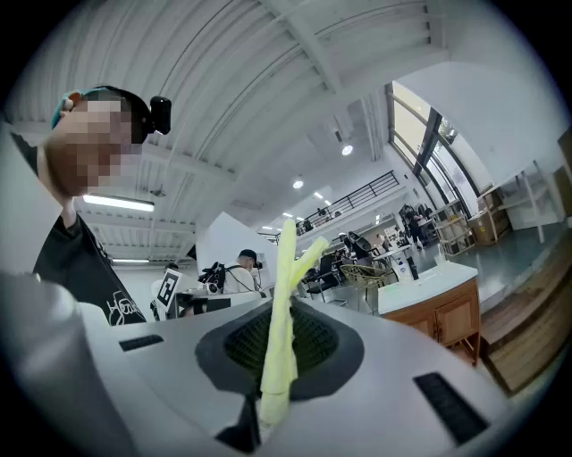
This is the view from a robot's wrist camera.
Do you think the surface at x=287, y=231 or the surface at x=328, y=147 is closer to the camera?
The surface at x=287, y=231
Need the closer of the surface at x=205, y=257 and the surface at x=206, y=120 to the camera.
The surface at x=206, y=120
Quick one: depth of the surface at x=228, y=137?
1.43 meters
depth from camera for the surface at x=318, y=229
6.76 meters
what is distance of the surface at x=332, y=166 to the camera
5.45 meters
how far apart the surface at x=206, y=120 and the surface at x=332, y=166
5.47 meters
